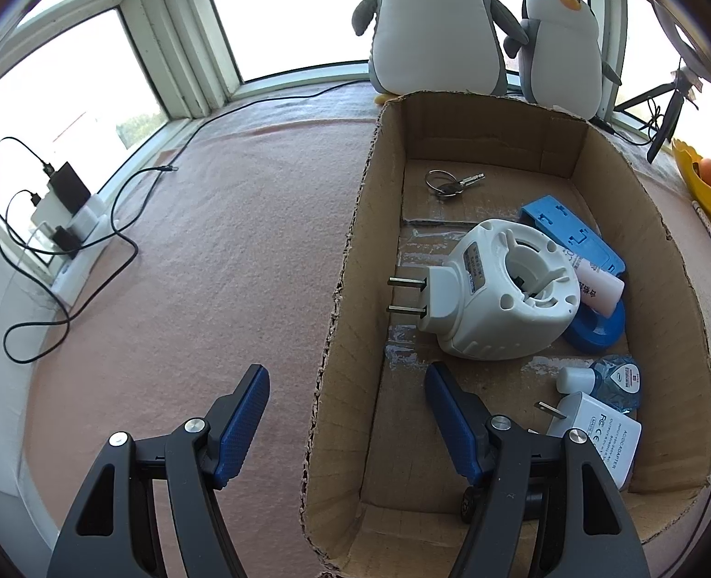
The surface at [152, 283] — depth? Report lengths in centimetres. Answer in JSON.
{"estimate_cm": 19.5}
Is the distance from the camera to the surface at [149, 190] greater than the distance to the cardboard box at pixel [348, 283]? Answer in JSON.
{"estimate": true}
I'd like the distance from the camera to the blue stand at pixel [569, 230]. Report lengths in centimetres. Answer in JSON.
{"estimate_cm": 13.9}
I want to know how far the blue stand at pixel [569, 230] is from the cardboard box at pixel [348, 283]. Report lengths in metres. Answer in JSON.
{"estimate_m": 0.149}
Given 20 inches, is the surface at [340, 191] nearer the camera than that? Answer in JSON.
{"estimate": true}
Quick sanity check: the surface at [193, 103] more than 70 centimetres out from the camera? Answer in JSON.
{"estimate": false}
